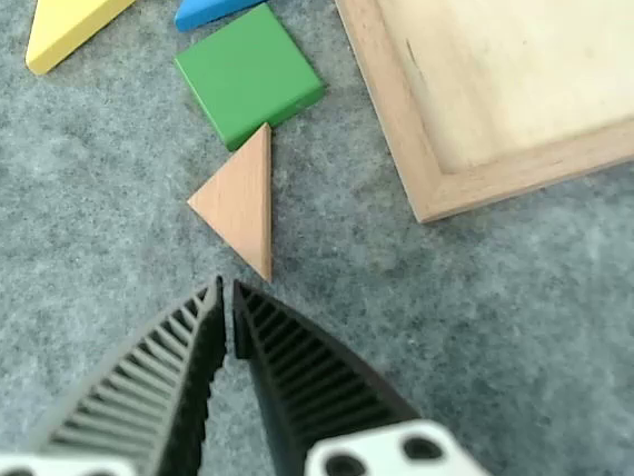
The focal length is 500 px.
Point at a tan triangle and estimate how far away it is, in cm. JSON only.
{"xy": [231, 201], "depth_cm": 14.8}
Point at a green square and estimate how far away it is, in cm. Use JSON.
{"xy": [249, 78], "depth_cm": 15.6}
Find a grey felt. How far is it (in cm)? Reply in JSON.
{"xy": [61, 235], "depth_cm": 16.0}
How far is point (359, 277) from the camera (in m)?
0.148
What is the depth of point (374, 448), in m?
0.072
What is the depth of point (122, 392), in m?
0.091
